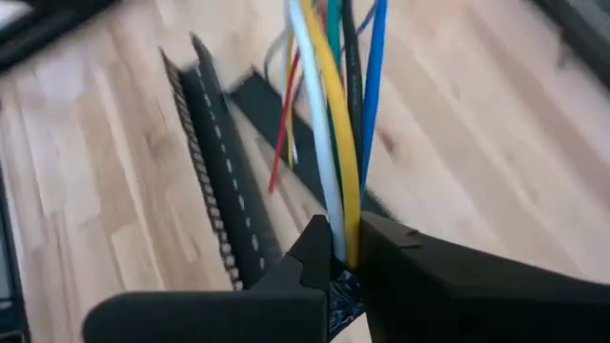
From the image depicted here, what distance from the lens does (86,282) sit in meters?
0.386

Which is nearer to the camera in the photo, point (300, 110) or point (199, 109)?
point (300, 110)

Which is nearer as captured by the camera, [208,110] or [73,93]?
[208,110]

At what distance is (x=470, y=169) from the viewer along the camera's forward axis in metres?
0.325

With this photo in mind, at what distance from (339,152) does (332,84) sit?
20 mm

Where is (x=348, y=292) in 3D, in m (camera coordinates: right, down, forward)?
(0.013, 0.037, 0.096)

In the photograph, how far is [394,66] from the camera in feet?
1.213

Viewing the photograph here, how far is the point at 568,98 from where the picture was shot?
0.321m

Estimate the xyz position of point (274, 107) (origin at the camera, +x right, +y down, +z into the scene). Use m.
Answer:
(-0.041, -0.083, 0.389)

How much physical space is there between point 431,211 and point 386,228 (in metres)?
0.266

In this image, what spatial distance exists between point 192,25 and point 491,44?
39.8cm

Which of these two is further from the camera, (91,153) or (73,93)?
(73,93)

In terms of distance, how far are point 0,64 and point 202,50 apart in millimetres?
362

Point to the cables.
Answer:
[333, 133]

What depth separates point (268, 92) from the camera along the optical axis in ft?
1.299

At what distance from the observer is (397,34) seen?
1.243 feet

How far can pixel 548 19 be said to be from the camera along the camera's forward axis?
344 mm

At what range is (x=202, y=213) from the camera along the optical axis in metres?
0.375
